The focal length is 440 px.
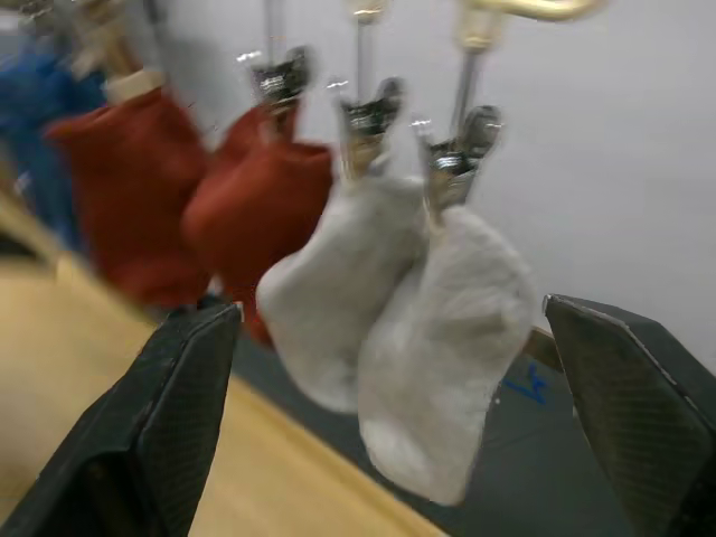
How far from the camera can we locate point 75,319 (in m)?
0.34

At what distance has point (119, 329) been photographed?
333 millimetres

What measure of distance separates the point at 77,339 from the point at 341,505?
9.08 inches

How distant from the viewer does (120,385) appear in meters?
0.07

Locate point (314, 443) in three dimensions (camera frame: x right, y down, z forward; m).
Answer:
(-0.029, 0.117, 0.286)

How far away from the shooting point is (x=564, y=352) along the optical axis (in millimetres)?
97

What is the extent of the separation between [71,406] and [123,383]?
0.29 metres

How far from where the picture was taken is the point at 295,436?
0.947ft

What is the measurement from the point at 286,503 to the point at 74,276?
0.25 metres

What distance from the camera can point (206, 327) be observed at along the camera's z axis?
0.265 feet

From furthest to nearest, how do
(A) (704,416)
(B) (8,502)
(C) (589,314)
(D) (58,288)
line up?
(D) (58,288)
(B) (8,502)
(C) (589,314)
(A) (704,416)

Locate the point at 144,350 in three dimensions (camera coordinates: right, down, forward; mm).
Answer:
(-36, 14, 72)

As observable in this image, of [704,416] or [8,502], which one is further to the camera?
[8,502]

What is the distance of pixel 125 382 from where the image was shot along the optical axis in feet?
0.22

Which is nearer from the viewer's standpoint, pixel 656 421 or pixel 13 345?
pixel 656 421

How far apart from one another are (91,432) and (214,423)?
0.03m

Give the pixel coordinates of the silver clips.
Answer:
(368, 111)

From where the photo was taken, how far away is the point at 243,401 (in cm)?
30.1
